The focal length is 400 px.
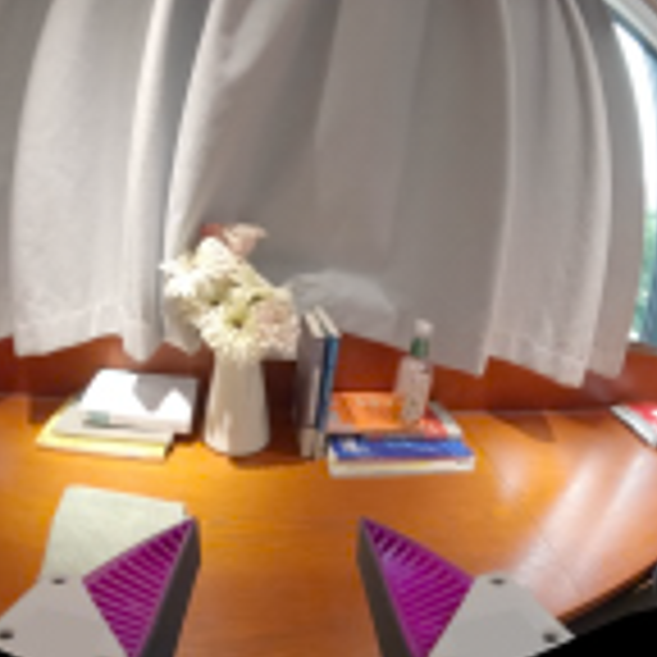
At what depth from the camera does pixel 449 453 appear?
2.429 ft

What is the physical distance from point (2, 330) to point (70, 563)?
1.875 feet

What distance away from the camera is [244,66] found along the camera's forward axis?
0.536 meters

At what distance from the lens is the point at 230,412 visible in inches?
27.04

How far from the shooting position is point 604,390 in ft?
3.436

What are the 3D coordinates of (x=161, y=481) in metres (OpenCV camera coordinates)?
(-0.275, 0.254, 0.592)

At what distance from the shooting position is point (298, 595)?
0.424 m

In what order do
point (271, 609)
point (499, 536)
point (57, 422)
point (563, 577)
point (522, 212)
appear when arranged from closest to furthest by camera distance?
point (271, 609), point (563, 577), point (499, 536), point (57, 422), point (522, 212)

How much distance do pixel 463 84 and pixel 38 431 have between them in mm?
1118

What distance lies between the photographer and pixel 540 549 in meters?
0.515

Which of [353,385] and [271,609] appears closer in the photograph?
[271,609]

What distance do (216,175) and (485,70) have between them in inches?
22.08

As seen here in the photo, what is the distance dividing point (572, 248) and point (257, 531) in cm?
84.4

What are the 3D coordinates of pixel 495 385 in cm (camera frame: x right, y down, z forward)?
(43.4, 13.6, 96.3)

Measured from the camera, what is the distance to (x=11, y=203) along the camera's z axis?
1.694 feet

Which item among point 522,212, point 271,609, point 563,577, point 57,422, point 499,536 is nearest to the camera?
point 271,609

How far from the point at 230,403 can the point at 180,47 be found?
66.0 centimetres

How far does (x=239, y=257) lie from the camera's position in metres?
0.629

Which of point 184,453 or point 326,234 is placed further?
point 326,234

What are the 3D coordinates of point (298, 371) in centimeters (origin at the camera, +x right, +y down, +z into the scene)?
(-5.7, 8.4, 78.3)

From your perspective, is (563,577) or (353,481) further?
(353,481)

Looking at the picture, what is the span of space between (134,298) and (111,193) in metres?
0.252

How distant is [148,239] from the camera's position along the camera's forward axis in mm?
589
